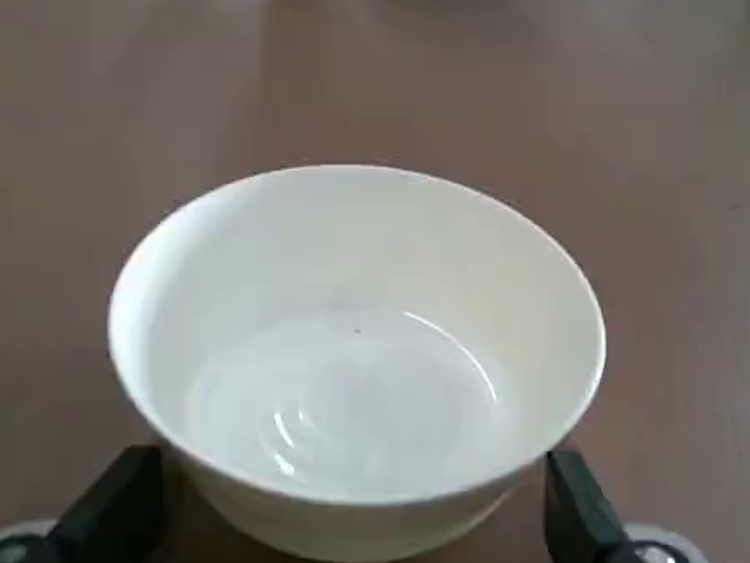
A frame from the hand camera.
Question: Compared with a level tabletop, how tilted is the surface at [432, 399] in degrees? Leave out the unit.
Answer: 10

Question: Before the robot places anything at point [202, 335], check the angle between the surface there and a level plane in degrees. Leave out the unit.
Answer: 67

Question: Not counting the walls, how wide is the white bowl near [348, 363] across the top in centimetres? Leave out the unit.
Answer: 10.4

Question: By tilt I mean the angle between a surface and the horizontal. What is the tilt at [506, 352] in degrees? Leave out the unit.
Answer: 69

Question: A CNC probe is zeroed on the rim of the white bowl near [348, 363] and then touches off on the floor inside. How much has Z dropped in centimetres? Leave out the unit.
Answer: 4.2

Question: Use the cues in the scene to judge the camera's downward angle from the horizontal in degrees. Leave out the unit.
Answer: 41

